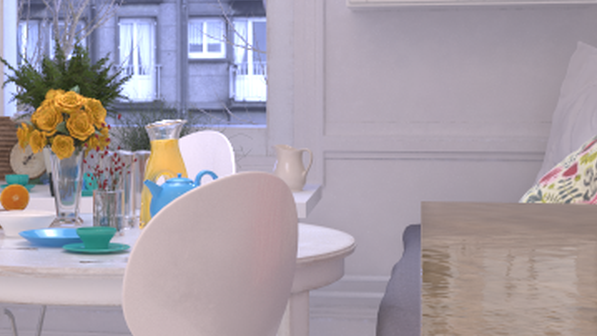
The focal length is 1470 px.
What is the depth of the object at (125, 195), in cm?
368.3
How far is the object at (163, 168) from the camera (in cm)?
363.3
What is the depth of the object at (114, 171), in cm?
346.7
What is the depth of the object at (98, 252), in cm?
316.9
